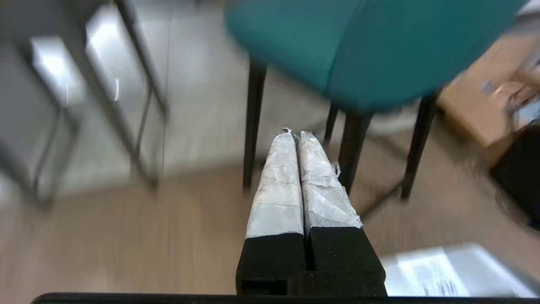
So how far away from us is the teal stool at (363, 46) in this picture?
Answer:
31.7 centimeters
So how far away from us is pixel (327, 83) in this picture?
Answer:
39.1 centimeters
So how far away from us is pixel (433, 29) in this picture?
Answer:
28.6 centimeters
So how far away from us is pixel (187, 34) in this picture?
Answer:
177.9 centimeters
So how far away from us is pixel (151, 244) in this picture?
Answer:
82.4 centimeters
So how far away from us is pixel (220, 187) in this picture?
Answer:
97.0 centimeters
